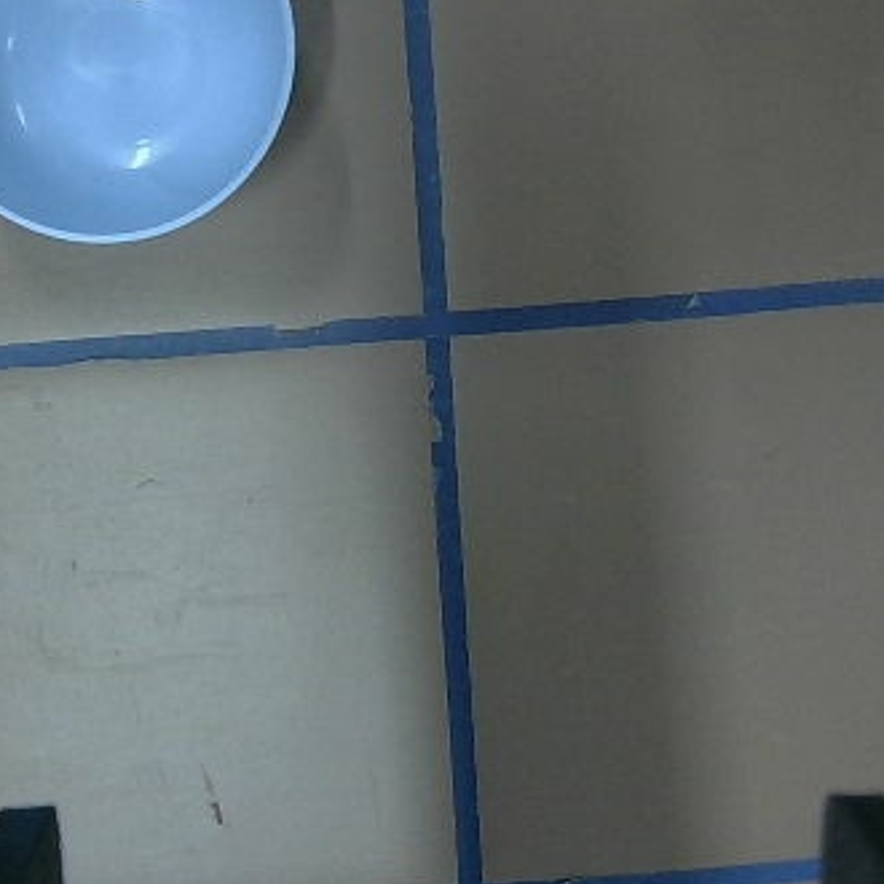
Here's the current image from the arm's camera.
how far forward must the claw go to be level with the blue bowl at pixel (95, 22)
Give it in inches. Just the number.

12.9

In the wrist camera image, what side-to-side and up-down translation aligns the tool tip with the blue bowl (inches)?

left by 4.2, up by 6.2

